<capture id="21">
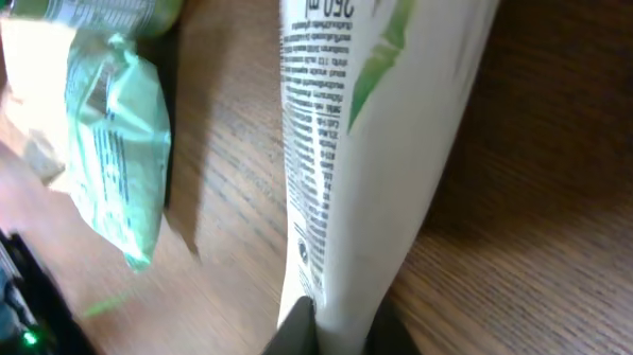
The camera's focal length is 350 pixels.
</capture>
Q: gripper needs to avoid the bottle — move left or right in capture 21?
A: right
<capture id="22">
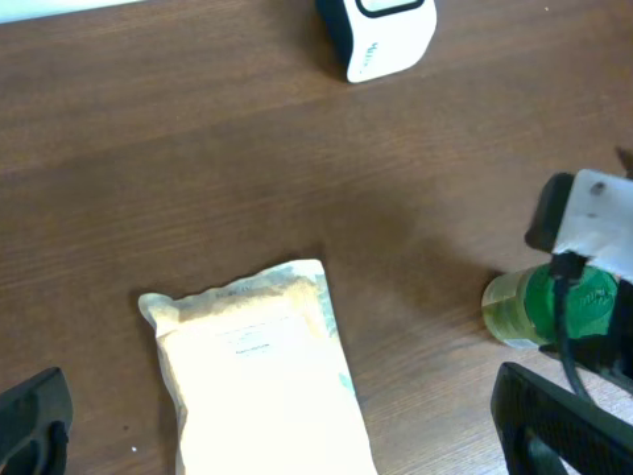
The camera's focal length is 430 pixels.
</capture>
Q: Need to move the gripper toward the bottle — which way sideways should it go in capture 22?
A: right
